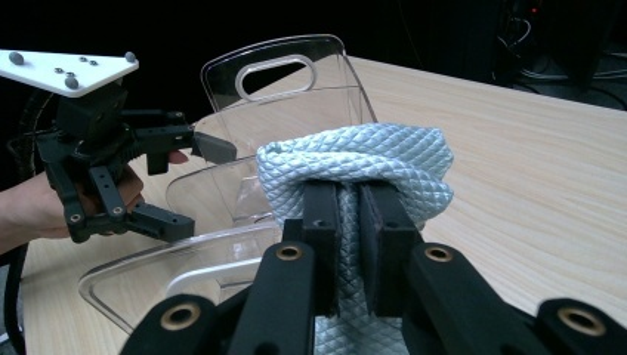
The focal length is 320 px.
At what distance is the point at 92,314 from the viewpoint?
11.28 inches

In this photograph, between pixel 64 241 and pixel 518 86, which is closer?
pixel 64 241

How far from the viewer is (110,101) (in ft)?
0.741

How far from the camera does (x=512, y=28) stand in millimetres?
1644

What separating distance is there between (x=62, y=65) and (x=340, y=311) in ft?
0.771

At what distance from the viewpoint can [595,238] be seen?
0.836ft

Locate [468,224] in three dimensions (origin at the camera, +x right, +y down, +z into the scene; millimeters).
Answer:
(139, 42, 288)

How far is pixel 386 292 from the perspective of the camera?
0.075 meters

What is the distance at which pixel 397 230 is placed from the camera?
0.071 meters

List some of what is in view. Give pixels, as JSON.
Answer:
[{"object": "organizer", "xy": [296, 89]}]

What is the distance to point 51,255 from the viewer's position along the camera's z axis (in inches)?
14.07

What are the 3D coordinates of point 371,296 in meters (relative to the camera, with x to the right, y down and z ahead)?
(0.014, 0.029, 0.079)

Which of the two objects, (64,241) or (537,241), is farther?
(64,241)

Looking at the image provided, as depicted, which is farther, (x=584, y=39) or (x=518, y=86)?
(x=518, y=86)

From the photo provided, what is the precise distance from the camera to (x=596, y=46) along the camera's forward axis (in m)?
1.290

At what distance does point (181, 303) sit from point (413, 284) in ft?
0.148

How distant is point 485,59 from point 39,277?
180.4cm

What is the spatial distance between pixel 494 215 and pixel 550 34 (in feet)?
5.850
